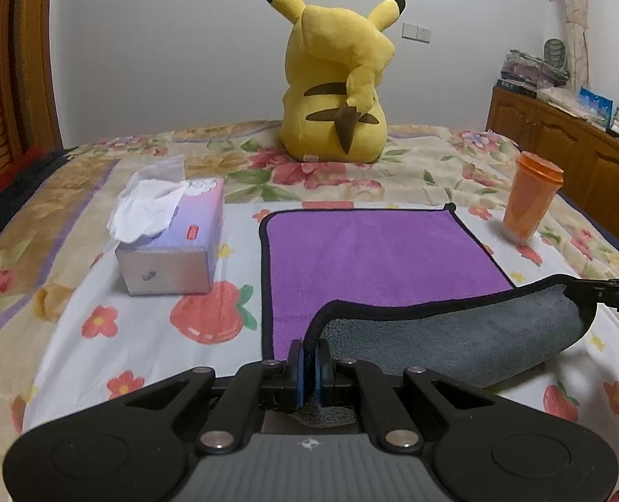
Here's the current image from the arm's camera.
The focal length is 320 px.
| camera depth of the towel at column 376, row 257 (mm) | 347 |
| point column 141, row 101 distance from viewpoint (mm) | 1317 |
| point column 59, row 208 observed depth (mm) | 412 |
